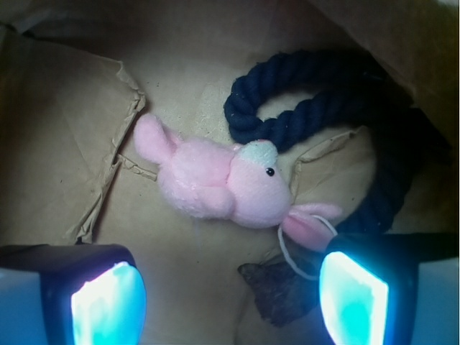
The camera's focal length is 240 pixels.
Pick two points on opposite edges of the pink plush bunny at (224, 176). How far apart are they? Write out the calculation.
Physical span ≈ 9.9 cm
Opposite edges: (138, 152), (339, 209)
Apparent span = √((339 - 138)² + (209 - 152)²) = 209 px
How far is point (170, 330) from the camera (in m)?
0.14
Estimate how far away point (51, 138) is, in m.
0.14
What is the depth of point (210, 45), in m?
0.13
